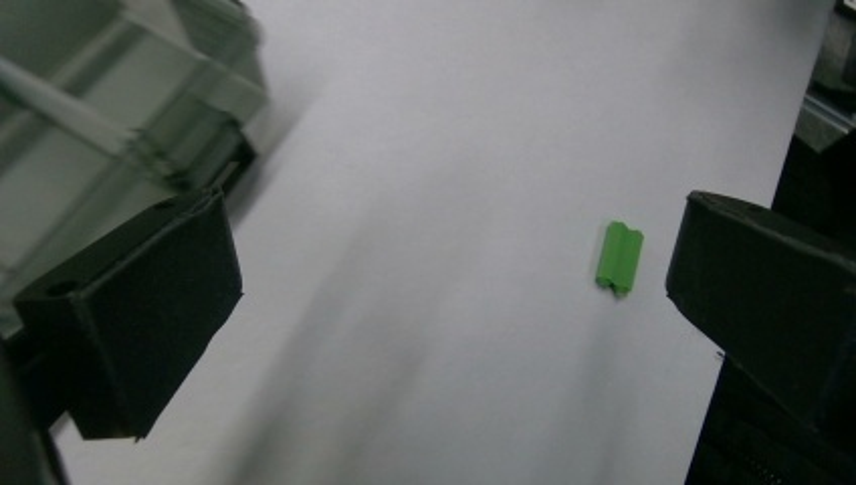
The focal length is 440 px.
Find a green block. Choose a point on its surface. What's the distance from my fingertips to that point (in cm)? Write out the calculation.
Where the fingertips would meet: at (447, 223), depth: about 10.8 cm
Green block: at (622, 241), depth: about 16.3 cm
Ahead = object depth - fingertip depth = 16.3 - 10.8 = 5.5 cm
Right of the fingertips: about 6.8 cm
Down from the fingertips: about 0.4 cm
Straight-line distance = sqrt(ahead^2 + right^2 + down^2) = sqrt(5.5^2 + 6.8^2 + 0.4^2) = 8.8 cm
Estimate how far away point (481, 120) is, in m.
0.175
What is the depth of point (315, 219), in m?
0.153
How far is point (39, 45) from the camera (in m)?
0.142
